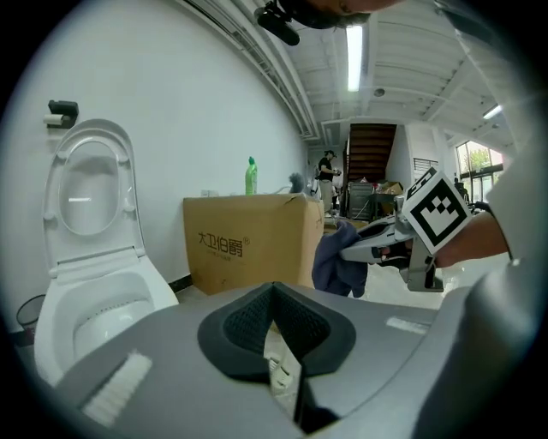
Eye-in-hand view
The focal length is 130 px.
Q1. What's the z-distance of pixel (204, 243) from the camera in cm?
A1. 66.3

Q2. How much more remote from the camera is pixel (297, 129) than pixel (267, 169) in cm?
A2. 104.8

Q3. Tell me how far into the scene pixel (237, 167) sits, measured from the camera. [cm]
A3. 118.7

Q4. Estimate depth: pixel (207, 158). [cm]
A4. 87.9

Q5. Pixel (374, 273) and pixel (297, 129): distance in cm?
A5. 320.8

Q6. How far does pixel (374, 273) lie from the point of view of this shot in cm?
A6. 97.1

